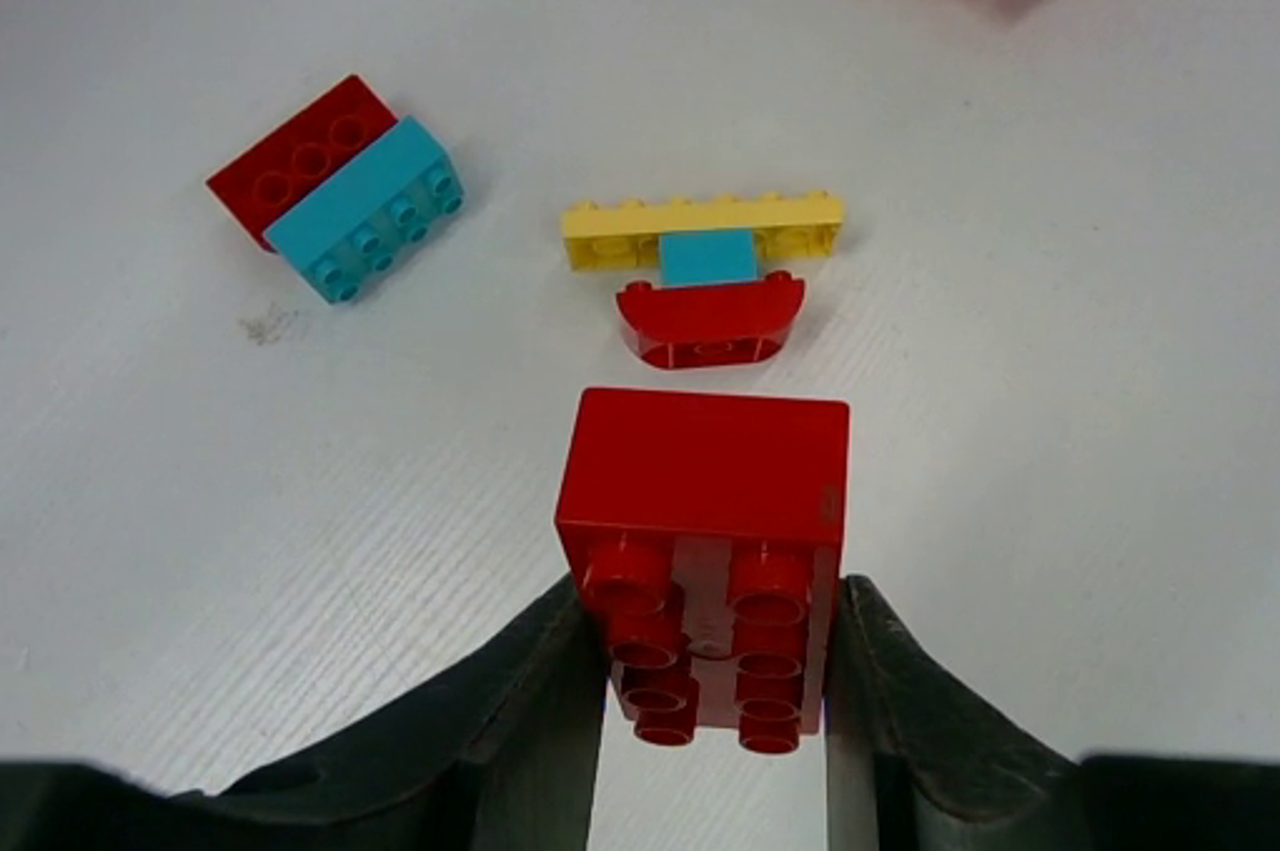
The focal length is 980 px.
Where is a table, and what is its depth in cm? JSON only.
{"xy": [1253, 369], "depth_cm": 36.6}
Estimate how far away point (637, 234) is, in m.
0.327
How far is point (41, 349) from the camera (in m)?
0.335
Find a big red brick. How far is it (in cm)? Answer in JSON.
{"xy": [702, 494], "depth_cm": 10.5}
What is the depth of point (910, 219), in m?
0.366
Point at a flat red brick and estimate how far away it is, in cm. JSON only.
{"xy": [296, 143], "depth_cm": 33.3}
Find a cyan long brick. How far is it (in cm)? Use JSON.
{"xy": [376, 206], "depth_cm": 32.0}
